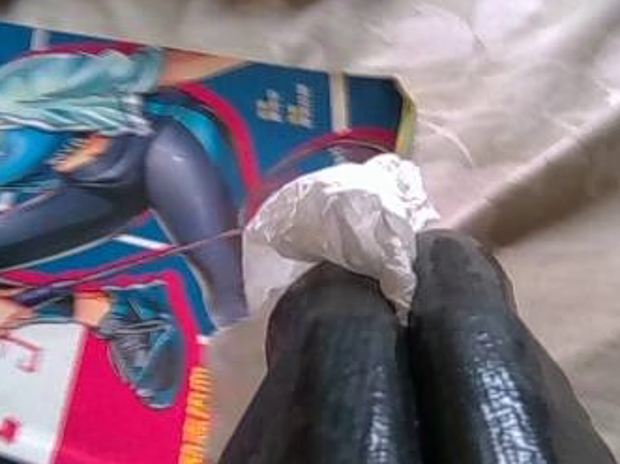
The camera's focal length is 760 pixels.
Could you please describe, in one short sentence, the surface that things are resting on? Things are resting on a pale, wrinkled surface that looks like fabric.
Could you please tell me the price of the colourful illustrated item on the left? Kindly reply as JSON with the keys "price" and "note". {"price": null, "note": "The price can't be told from the photo."}
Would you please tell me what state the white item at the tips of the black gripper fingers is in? Crumpled and creased
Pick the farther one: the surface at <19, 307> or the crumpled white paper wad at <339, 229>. The surface at <19, 307>.
